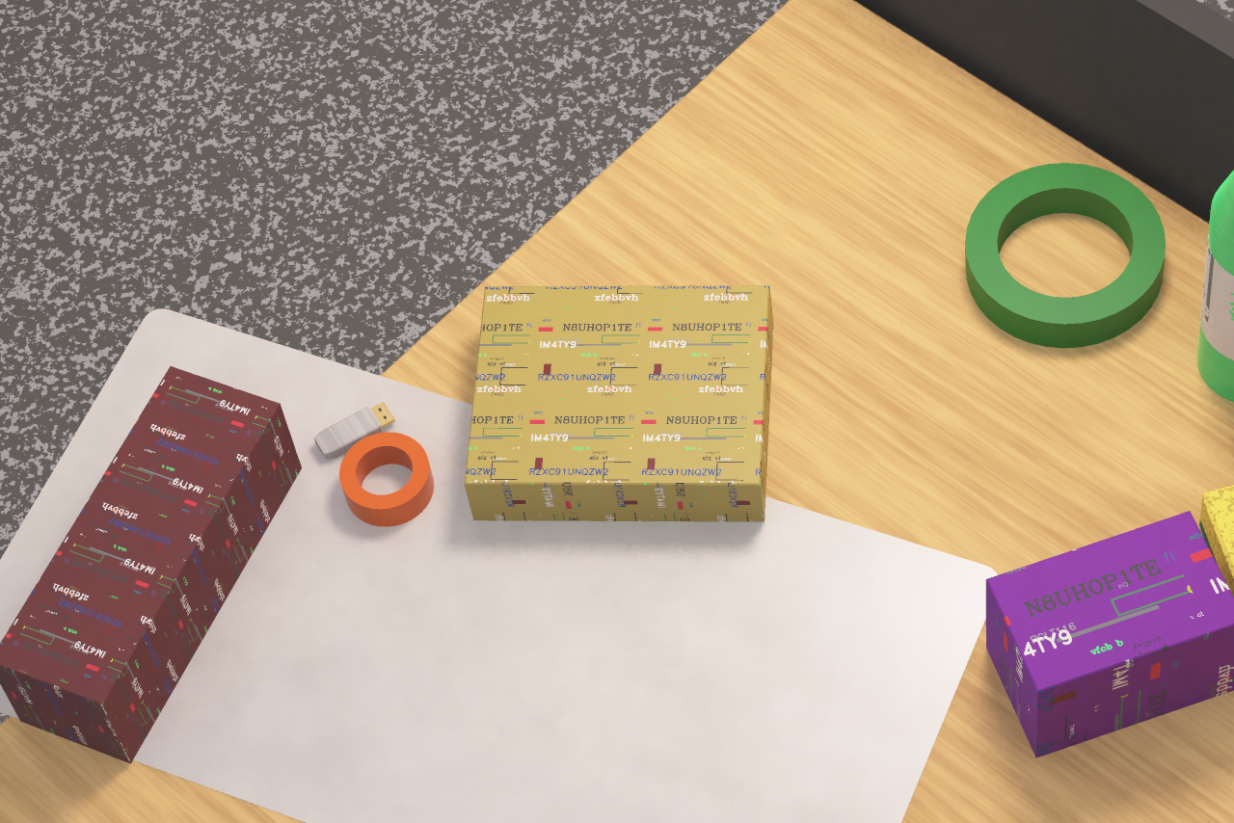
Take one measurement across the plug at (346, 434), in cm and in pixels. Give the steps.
True span ≈ 4.5 cm
Endpoints: (319, 449), (389, 411)
Apparent span = √((389 − 319)² + (449 − 411)²) = 80 px
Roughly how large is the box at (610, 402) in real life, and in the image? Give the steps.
True span ≈ 16.4 cm
Endpoints: (473, 402), (770, 403)
Apparent span = √((770 − 473)² + (403 − 402)²) = 297 px
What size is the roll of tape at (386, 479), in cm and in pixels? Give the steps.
True span ≈ 5.4 cm
Endpoints: (372, 434), (401, 523)
Apparent span = √((401 − 372)² + (523 − 434)²) = 94 px
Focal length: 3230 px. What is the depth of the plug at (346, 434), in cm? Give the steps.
Depth = focal length × true span / apparent span = 3230 × 4.5 / 80 = 181.7 cm
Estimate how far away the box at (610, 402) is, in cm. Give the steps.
Depth = focal length × true span / apparent span = 3230 × 16.4 / 297 = 178.4 cm
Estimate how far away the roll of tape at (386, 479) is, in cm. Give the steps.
Depth = focal length × true span / apparent span = 3230 × 5.4 / 94 = 185.6 cm
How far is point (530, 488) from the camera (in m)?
1.75
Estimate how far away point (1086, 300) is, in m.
1.80
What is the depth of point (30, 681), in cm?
168.4
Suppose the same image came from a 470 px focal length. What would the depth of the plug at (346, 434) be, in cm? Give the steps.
Depth = focal length × true span / apparent span = 470 × 4.5 / 80 = 26.4 cm
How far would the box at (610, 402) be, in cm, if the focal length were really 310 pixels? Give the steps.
Depth = focal length × true span / apparent span = 310 × 16.4 / 297 = 17.1 cm
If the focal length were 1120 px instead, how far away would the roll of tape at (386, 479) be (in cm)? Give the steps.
Depth = focal length × true span / apparent span = 1120 × 5.4 / 94 = 64.3 cm
